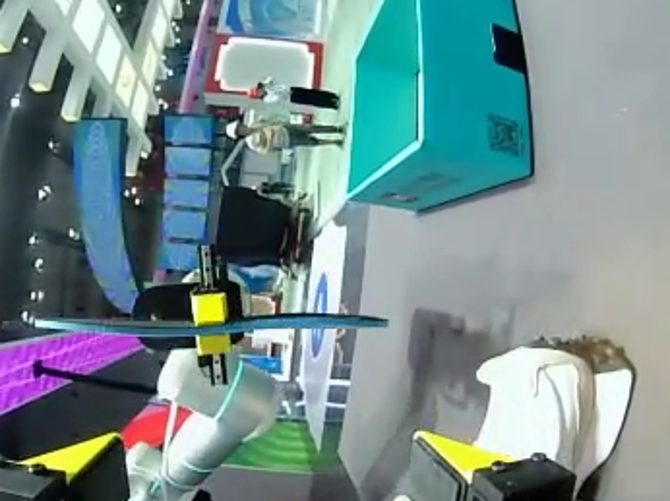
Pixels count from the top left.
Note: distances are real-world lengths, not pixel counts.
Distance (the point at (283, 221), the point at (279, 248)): 0.5 m
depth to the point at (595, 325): 0.3 m
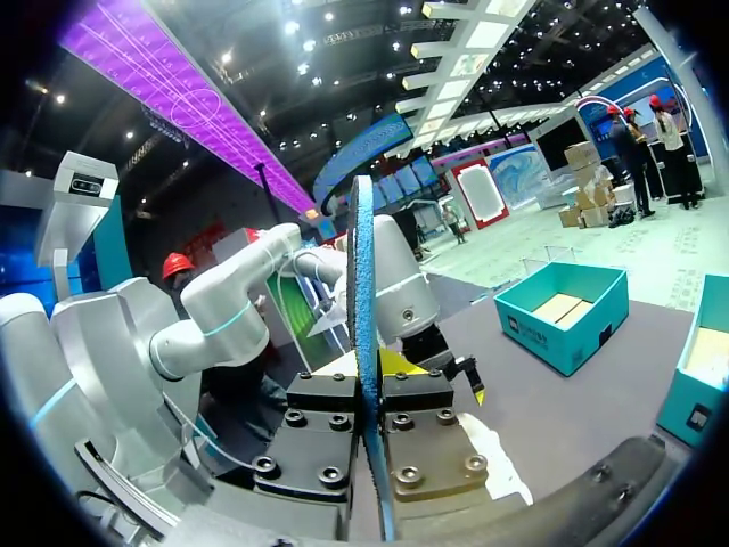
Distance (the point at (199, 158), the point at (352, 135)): 5.3 m
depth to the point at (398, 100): 6.8 m
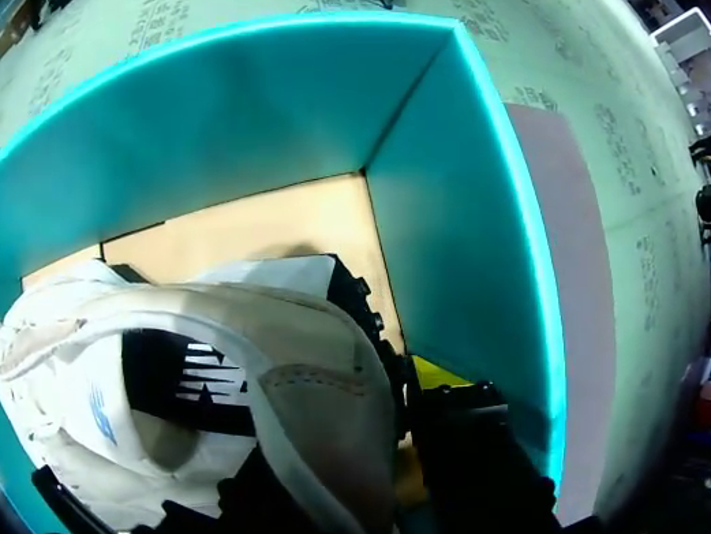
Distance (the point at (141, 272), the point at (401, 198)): 0.2 m
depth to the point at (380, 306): 0.2 m
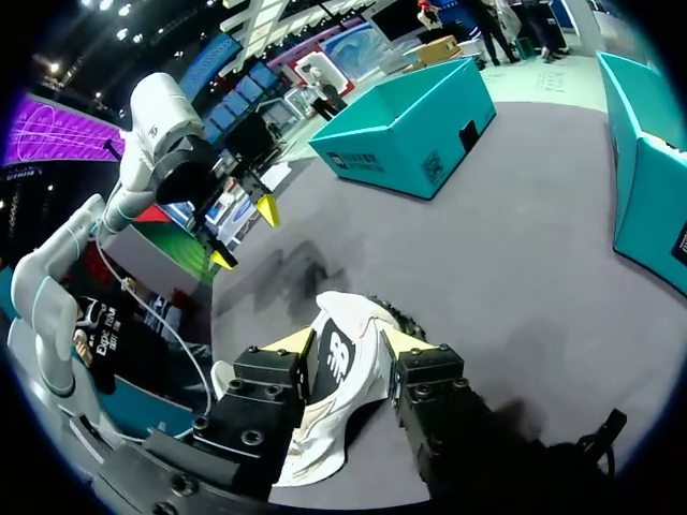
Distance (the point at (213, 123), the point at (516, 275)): 7.8 m
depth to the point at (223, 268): 0.9 m
